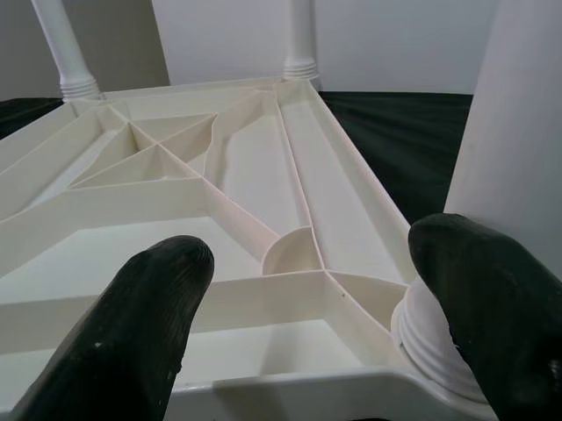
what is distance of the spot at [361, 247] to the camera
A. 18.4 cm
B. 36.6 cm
A
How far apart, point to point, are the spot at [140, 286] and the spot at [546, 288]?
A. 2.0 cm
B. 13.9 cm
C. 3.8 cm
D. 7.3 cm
D
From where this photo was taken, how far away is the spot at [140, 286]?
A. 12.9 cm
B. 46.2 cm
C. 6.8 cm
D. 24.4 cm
C
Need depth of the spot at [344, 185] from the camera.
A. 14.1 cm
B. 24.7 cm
B
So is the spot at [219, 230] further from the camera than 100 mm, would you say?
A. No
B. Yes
B
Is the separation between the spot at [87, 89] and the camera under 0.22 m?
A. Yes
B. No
B
